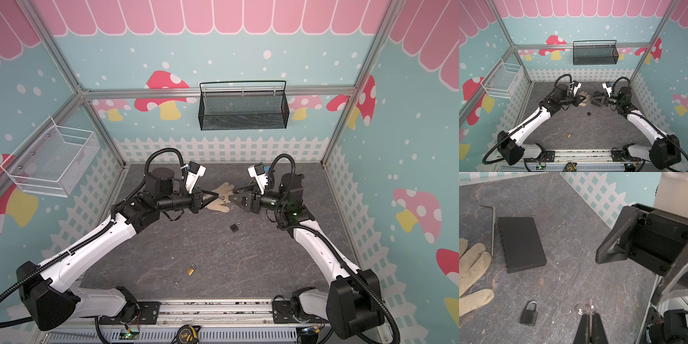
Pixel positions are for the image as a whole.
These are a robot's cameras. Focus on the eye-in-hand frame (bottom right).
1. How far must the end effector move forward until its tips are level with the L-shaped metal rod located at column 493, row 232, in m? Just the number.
0.316
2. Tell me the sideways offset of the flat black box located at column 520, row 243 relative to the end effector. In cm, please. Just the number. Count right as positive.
-19.1
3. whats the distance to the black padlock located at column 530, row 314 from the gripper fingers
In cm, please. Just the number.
30.4
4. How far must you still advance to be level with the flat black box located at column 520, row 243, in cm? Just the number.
30.0
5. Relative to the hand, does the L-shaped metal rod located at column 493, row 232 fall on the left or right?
left
